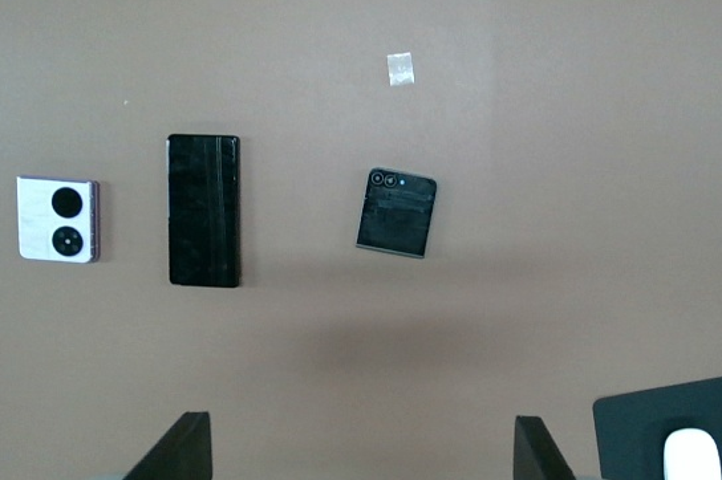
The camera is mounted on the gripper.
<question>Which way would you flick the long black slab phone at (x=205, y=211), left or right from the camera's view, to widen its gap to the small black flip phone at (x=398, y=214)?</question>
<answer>Left.</answer>
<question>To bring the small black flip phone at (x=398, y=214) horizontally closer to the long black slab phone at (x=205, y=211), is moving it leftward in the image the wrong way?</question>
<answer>No.</answer>
